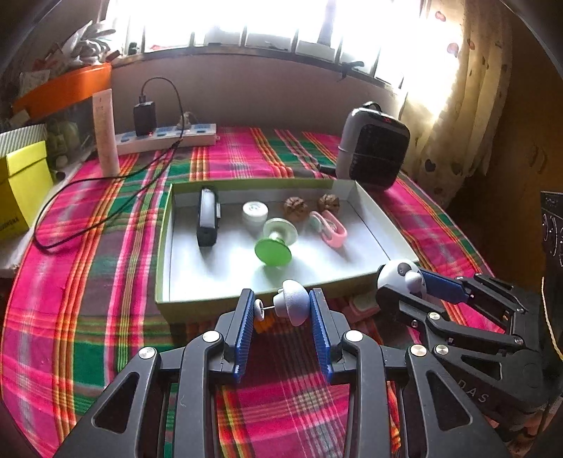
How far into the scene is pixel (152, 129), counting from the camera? About 13.3 inches.
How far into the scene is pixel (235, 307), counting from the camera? About 5.7 inches.
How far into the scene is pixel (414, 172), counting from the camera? About 27.6 inches.
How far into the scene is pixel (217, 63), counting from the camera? About 15.7 inches.
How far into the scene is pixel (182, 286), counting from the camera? About 6.6 inches.
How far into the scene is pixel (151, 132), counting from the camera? About 13.3 inches.
